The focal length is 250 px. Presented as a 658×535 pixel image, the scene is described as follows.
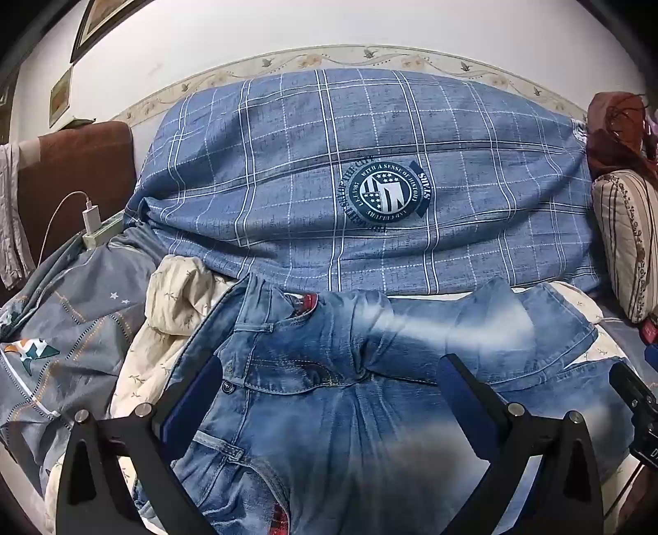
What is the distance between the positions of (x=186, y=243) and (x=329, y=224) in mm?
264

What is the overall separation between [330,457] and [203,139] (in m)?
0.52

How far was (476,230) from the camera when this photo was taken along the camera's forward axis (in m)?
0.36

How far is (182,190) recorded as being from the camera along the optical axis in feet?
1.40

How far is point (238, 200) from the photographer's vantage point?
41.8cm

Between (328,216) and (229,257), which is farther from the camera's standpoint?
(229,257)

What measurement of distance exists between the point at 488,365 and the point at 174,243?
20.57 inches

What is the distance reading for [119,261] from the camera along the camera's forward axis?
0.35 meters

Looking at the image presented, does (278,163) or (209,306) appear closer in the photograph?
(209,306)

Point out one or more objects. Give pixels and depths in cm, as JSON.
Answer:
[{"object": "cream quilt", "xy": [177, 296], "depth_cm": 31.2}, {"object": "blue plaid duvet", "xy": [329, 173], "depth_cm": 40.7}]

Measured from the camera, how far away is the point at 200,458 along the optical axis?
14.4 cm

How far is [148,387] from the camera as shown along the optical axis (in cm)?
23.2

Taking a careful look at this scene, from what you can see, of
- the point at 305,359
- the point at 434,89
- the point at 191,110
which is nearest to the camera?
the point at 305,359

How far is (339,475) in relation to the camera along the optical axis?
0.16m

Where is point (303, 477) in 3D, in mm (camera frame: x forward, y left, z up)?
(153, 19, -151)

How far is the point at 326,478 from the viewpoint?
0.16 metres

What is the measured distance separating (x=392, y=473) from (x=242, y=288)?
0.31 m

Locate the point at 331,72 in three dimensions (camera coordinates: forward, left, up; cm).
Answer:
(37.6, -0.7, 42.2)
